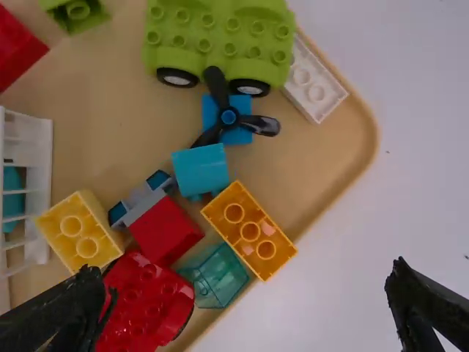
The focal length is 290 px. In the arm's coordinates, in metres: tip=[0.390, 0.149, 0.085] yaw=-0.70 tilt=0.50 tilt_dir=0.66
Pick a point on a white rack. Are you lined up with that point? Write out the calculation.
White rack: pixel (41, 188)
Spot straight below the gripper: (225, 237)
Offset right in the image ≈ -0.121 m
Offset up in the image ≈ 0.032 m
Image right, in the arm's axes = (cos(yaw), sin(yaw)) = (cos(-0.70), sin(-0.70)) = (0.765, -0.644)
Image up, in the arm's axes = (-sin(yaw), cos(yaw)) = (0.644, 0.765)
Move = offset right * image right + offset up * image up = -0.121 * (0.765, -0.644) + 0.032 * (0.644, 0.765) = (-0.072, 0.102) m
Goal = tip + move = (0.390, 0.149) + (-0.072, 0.102) = (0.318, 0.251) m
Distance to move = sqrt((-0.072)^2 + 0.102^2) = 0.125 m
Lined up (within 0.02 m)? 0.125 >= 0.02, so no
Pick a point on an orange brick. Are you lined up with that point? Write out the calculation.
Orange brick: pixel (250, 229)
Spot straight below the gripper: (225, 237)
Offset right in the image ≈ 0.016 m
Offset up in the image ≈ 0.004 m
Image right, in the arm's axes = (cos(yaw), sin(yaw)) = (cos(-0.70), sin(-0.70)) = (0.765, -0.644)
Image up, in the arm's axes = (-sin(yaw), cos(yaw)) = (0.644, 0.765)
Move = offset right * image right + offset up * image up = 0.016 * (0.765, -0.644) + 0.004 * (0.644, 0.765) = (0.015, -0.007) m
Goal = tip + move = (0.390, 0.149) + (0.015, -0.007) = (0.405, 0.142) m
Distance to move = sqrt(0.015^2 + (-0.007)^2) = 0.017 m
Lined up (within 0.02 m)? 0.017 < 0.02, so yes
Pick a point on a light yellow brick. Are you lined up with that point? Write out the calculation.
Light yellow brick: pixel (78, 233)
Spot straight below the gripper: (225, 237)
Offset right in the image ≈ -0.091 m
Offset up in the image ≈ 0.003 m
Image right, in the arm's axes = (cos(yaw), sin(yaw)) = (cos(-0.70), sin(-0.70)) = (0.765, -0.644)
Image up, in the arm's axes = (-sin(yaw), cos(yaw)) = (0.644, 0.765)
Move = offset right * image right + offset up * image up = -0.091 * (0.765, -0.644) + 0.003 * (0.644, 0.765) = (-0.068, 0.061) m
Goal = tip + move = (0.390, 0.149) + (-0.068, 0.061) = (0.322, 0.210) m
Distance to move = sqrt((-0.068)^2 + 0.061^2) = 0.091 m
Lined up (within 0.02 m)? 0.091 >= 0.02, so no
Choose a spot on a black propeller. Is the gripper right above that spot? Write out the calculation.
Black propeller: pixel (228, 116)
Spot straight below the gripper: (225, 237)
Offset right in the image ≈ 0.002 m
Offset up in the image ≈ 0.076 m
Image right, in the arm's axes = (cos(yaw), sin(yaw)) = (cos(-0.70), sin(-0.70)) = (0.765, -0.644)
Image up, in the arm's axes = (-sin(yaw), cos(yaw)) = (0.644, 0.765)
Move = offset right * image right + offset up * image up = 0.002 * (0.765, -0.644) + 0.076 * (0.644, 0.765) = (0.050, 0.057) m
Goal = tip + move = (0.390, 0.149) + (0.050, 0.057) = (0.440, 0.206) m
Distance to move = sqrt(0.050^2 + 0.057^2) = 0.076 m
Lined up (within 0.02 m)? 0.076 >= 0.02, so no
